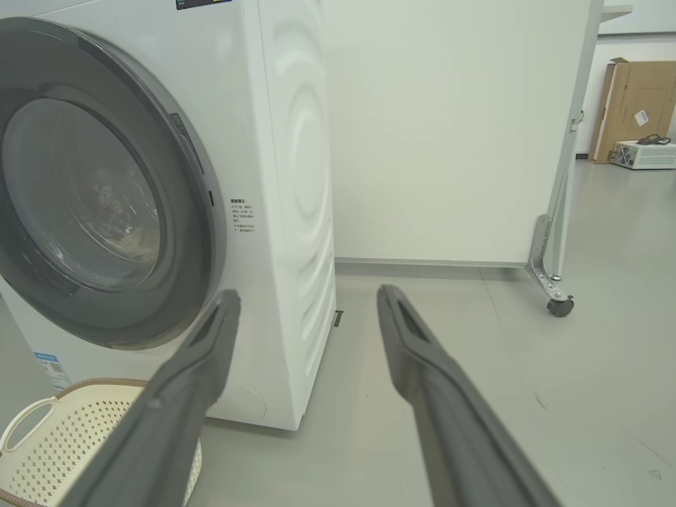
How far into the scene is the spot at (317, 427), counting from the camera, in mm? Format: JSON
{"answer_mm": 686}
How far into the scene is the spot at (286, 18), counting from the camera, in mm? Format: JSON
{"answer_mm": 470}
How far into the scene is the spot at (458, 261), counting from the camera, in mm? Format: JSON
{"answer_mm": 1176}
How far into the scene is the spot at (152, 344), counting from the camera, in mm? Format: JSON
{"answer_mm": 556}
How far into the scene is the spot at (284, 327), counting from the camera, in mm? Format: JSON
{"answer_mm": 543}
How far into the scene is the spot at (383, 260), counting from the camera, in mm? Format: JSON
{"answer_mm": 1191}
